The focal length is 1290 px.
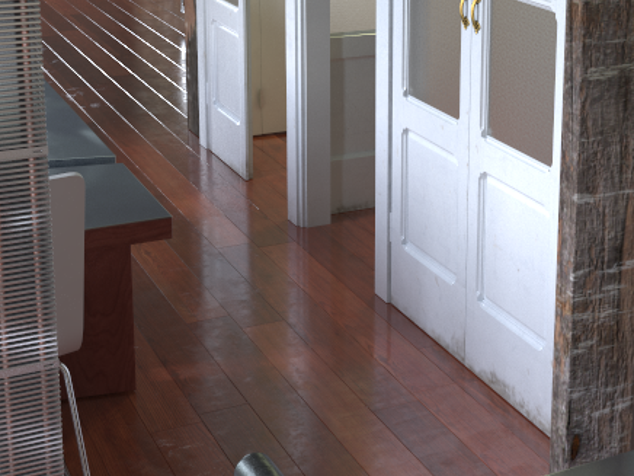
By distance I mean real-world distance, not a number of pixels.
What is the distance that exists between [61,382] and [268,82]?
2671mm

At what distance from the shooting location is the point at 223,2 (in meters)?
5.61

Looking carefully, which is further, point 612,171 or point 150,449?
point 150,449

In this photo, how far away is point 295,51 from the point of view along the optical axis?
4833 mm

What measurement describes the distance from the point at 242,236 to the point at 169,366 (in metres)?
1.08

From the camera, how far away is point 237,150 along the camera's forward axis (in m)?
5.67

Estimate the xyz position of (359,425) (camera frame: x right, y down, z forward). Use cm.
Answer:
(12, 50, 361)

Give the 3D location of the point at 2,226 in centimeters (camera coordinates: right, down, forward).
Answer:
(-53, -3, 231)

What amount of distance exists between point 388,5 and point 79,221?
62.0 inches

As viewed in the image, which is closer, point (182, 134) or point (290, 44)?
point (290, 44)

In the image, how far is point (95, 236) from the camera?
3190 mm

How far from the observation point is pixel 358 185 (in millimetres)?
5200

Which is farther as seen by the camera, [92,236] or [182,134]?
[182,134]

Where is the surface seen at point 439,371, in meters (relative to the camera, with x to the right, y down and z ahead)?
(0.37, 0.39, 3.89)

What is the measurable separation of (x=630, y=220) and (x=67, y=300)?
3.99 feet

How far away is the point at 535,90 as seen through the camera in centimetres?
332

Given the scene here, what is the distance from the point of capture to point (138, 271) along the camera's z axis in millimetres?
4689

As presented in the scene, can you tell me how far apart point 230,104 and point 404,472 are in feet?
8.79

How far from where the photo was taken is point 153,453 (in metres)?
3.52

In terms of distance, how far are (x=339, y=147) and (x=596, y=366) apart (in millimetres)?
2429

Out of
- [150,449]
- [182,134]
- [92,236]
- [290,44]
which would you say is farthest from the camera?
[182,134]

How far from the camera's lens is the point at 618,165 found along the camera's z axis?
270 centimetres

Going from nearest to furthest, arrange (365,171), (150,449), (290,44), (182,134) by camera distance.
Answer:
(150,449), (290,44), (365,171), (182,134)
